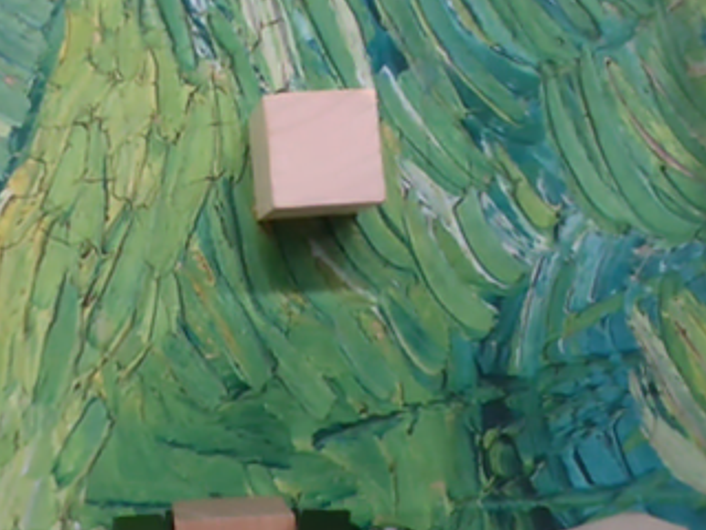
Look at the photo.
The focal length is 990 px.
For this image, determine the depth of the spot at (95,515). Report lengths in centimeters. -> 26.4 cm
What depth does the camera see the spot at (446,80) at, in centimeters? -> 29.6 cm
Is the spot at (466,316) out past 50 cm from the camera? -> Nope
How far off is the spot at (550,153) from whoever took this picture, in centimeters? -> 30.3 cm
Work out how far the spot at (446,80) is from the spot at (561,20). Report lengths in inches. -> 1.6 in
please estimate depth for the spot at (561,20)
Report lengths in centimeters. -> 30.6 cm
